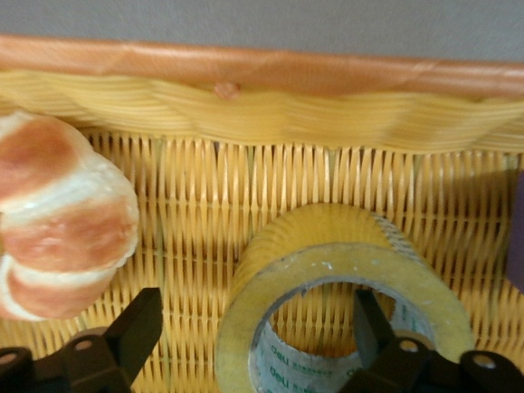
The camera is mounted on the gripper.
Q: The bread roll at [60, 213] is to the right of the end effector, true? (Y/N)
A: N.
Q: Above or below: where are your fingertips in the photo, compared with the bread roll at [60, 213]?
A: Below.
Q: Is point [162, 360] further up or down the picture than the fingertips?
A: Down.
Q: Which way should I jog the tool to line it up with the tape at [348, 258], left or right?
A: Right.
